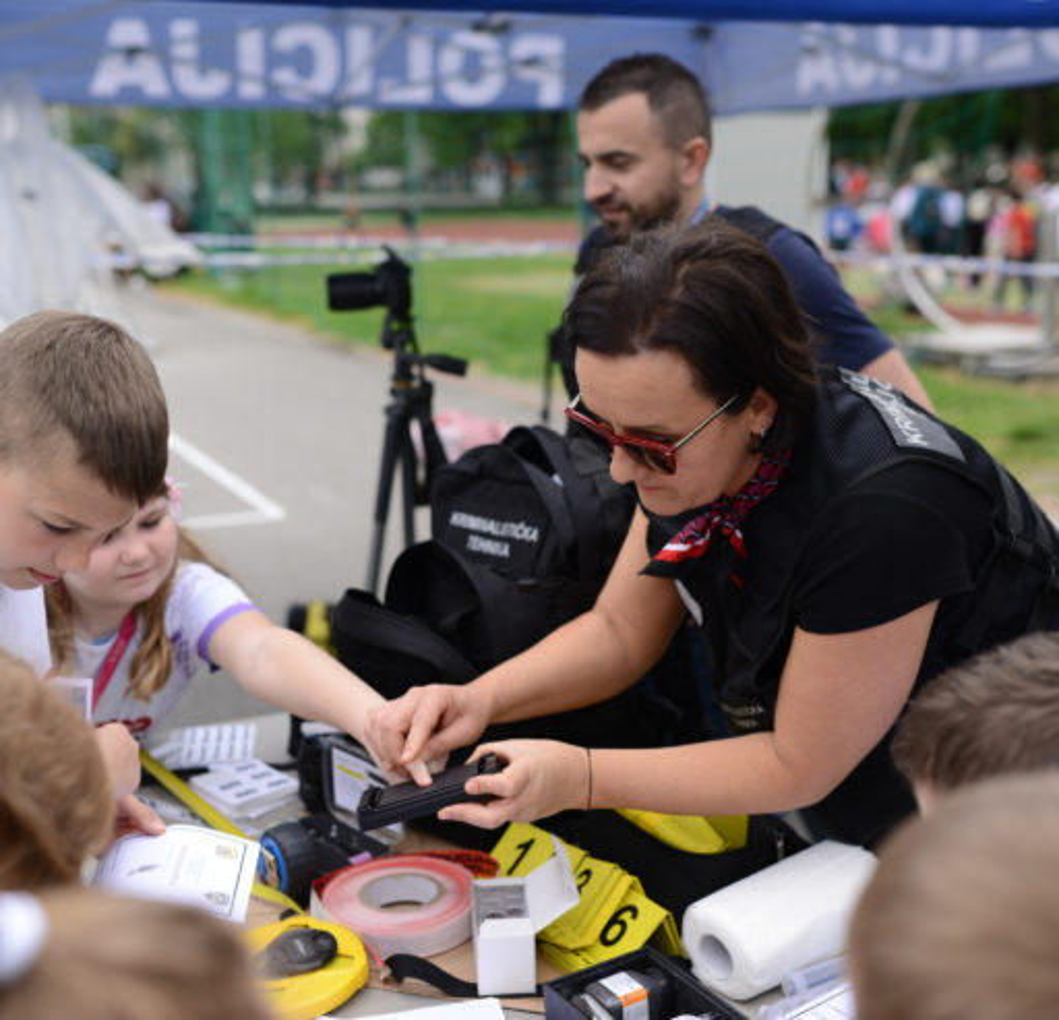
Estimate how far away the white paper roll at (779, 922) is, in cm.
140.7
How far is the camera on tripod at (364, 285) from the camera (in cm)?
345.5
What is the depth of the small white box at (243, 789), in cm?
197.0
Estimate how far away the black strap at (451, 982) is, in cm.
141.6
